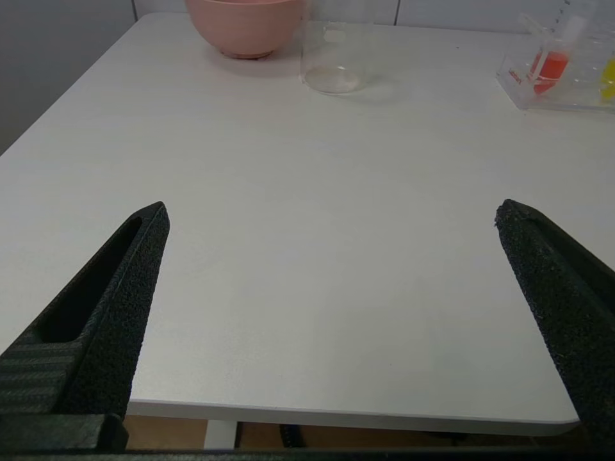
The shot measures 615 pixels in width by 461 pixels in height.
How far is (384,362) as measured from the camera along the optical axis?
0.23 meters

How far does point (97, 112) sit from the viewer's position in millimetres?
405

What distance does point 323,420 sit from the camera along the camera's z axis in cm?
21.5

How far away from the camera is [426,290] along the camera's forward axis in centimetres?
27.0

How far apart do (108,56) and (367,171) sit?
361 millimetres

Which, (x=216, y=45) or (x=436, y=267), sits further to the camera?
(x=216, y=45)

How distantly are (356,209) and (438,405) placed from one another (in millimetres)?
155

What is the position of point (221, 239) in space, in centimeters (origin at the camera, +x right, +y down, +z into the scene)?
(-6.1, 0.7, 29.3)

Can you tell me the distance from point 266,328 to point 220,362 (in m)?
0.03

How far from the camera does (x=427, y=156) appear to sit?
377mm

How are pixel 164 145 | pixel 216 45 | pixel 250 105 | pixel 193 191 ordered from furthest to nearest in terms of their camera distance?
pixel 216 45, pixel 250 105, pixel 164 145, pixel 193 191

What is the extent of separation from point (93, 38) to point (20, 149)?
0.41 metres

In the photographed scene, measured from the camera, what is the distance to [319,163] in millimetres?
362

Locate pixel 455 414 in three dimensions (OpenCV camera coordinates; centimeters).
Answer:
(7.6, 9.5, 21.3)

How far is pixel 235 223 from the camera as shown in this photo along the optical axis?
30.5cm

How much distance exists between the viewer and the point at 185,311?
25.0cm

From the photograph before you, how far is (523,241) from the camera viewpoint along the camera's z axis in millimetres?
106

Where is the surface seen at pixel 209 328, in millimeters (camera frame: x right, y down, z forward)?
(-58, 57, 243)

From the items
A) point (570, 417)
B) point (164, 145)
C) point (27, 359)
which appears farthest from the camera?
point (164, 145)

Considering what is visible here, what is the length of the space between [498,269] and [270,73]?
1.106ft

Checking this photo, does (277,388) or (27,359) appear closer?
(27,359)

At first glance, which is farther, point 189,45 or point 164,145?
point 189,45

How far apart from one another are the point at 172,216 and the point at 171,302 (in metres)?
0.08
